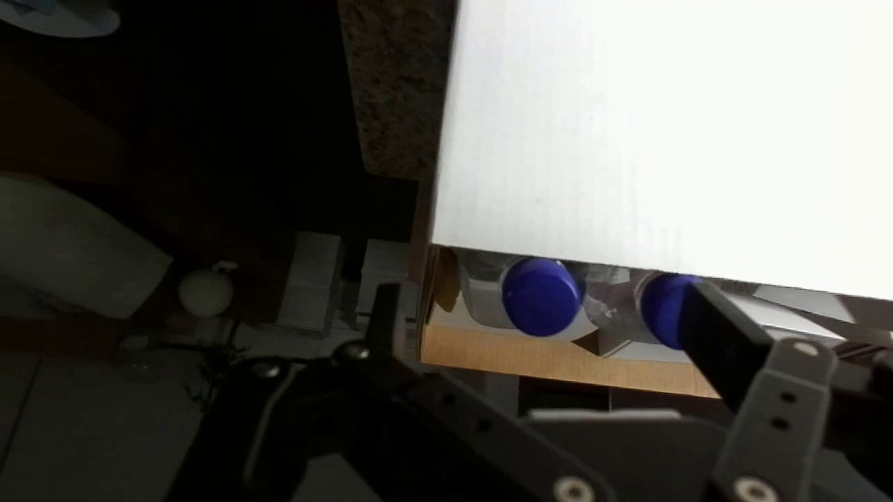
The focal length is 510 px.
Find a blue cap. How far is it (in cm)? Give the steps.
Pixel: (541, 291)
Edges: (523, 261), (558, 332)
Apparent size = √((558 − 523)² + (332 − 261)²) = 79 px
Actual size ≈ 3.2 cm
Depth = focal length × actual size ÷ apparent size = 510 × 3.2 ÷ 79 = 20.7 cm
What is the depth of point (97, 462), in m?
3.342
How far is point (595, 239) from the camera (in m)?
0.220
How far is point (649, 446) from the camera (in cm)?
8.9
